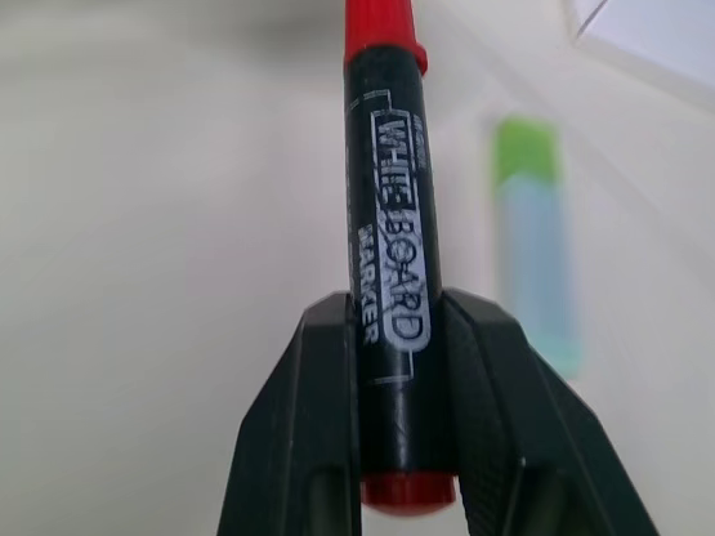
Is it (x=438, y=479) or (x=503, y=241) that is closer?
(x=438, y=479)

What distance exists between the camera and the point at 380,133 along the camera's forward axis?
0.327 ft

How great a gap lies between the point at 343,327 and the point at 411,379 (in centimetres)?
1.4

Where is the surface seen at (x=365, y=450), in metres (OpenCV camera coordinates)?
(0.001, 0.028, 0.077)

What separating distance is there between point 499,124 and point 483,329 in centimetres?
20.2

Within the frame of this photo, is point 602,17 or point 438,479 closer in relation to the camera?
point 438,479

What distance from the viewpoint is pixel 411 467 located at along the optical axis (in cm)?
7.4

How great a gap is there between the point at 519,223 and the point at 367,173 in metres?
0.128

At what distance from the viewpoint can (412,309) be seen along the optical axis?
84 mm

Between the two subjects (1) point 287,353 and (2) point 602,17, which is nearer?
(1) point 287,353

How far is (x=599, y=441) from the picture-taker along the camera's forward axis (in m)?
0.062

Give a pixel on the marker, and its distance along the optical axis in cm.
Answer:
(389,226), 9.1 cm

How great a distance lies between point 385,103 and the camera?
0.337 ft

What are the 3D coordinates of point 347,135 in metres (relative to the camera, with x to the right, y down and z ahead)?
(-0.002, -0.027, 0.105)

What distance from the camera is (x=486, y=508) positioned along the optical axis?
0.065 metres

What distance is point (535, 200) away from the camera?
217mm

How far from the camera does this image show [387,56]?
108 millimetres
